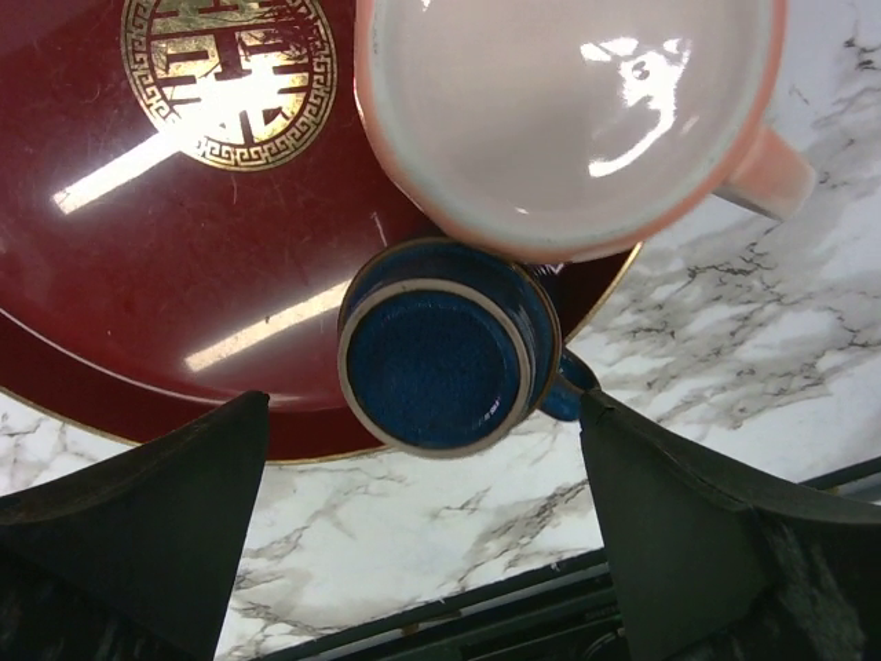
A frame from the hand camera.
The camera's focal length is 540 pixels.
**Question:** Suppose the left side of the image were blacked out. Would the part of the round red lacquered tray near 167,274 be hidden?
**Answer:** yes

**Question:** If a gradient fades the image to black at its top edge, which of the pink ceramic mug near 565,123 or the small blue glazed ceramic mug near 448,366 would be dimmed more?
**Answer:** the pink ceramic mug

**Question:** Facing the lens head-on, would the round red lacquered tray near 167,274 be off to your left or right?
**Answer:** right

